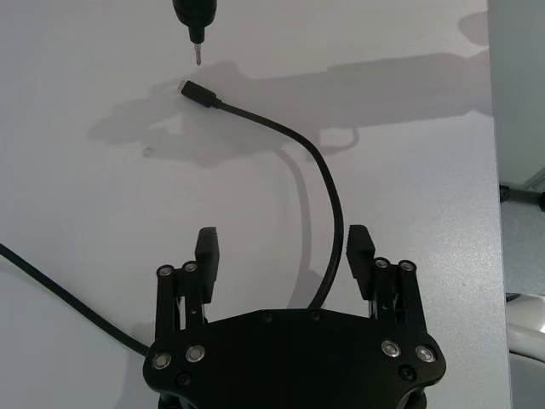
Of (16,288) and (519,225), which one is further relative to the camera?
(519,225)

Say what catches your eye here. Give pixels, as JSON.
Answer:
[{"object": "data cable", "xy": [319, 163]}]

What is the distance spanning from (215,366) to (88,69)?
352mm

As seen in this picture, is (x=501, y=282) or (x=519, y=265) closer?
(x=501, y=282)

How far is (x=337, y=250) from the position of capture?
23.6 centimetres

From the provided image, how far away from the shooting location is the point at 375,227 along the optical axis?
0.242m

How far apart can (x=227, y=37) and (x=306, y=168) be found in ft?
0.600

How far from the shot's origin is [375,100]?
0.299 metres

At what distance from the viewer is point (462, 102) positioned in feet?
0.975

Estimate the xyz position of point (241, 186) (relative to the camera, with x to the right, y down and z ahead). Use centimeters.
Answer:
(-2.4, -1.6, 26.4)

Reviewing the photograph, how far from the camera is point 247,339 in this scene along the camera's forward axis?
0.107 meters

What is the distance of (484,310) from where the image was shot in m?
0.214

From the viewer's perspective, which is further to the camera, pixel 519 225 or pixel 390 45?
pixel 519 225

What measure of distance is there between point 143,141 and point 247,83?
11.0 centimetres

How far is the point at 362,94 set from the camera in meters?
0.303

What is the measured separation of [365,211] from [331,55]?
17.2 cm

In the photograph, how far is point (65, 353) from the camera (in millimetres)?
208

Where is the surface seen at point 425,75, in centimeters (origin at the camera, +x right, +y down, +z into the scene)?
(14.5, -12.3, 31.3)
